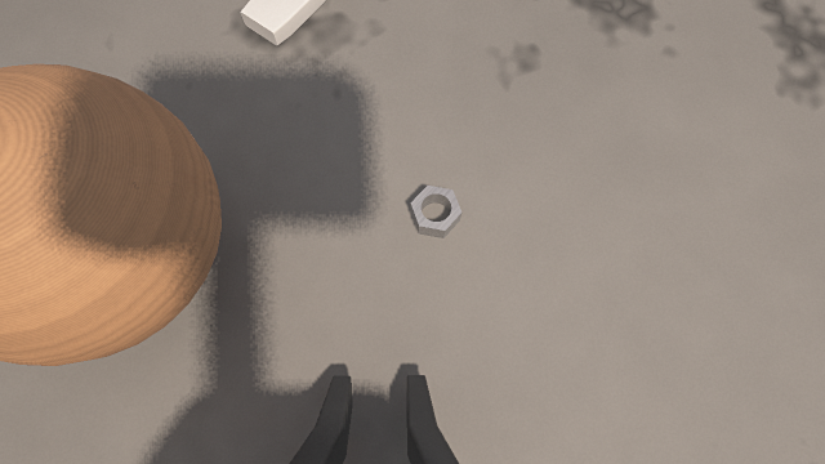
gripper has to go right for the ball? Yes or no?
no

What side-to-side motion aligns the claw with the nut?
right 0.018 meters

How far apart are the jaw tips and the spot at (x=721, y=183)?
0.119 meters

